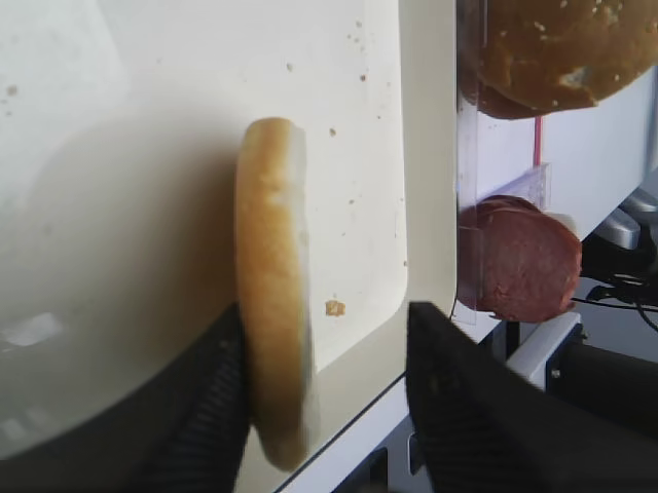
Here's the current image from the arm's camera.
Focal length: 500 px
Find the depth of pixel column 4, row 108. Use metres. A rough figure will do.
0.12
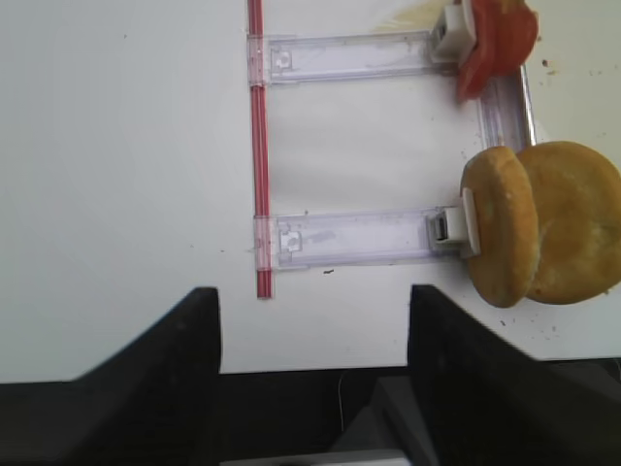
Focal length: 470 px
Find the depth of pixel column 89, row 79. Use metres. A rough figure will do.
0.36
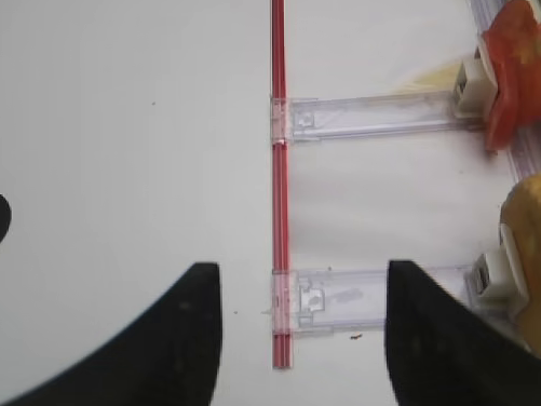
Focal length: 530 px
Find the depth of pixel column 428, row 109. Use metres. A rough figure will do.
0.38
